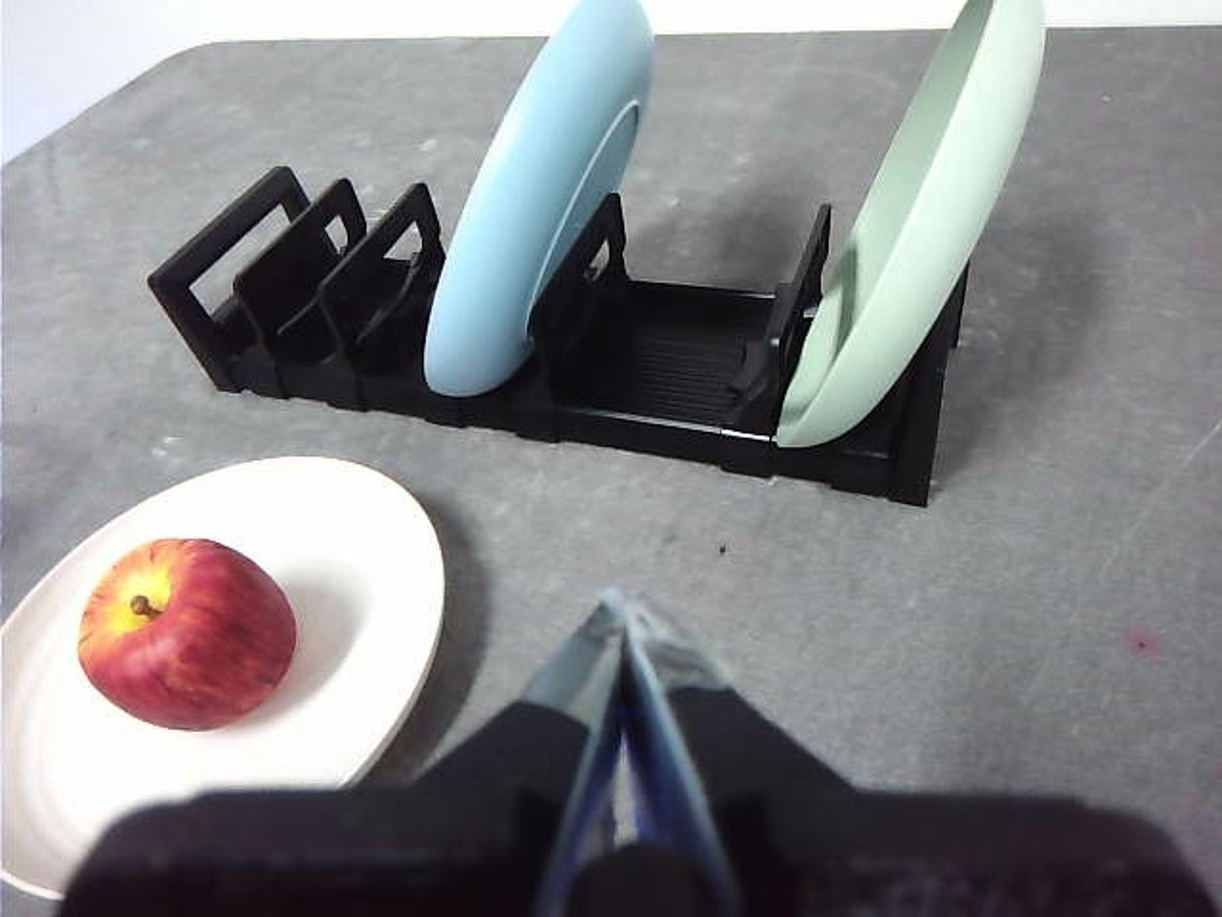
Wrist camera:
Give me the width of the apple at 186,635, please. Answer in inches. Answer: 3.0 in
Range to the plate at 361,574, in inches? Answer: 15.1 in
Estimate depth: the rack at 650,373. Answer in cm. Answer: 44.9 cm
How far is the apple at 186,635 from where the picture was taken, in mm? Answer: 303 mm
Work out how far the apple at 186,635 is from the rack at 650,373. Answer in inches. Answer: 9.7 in
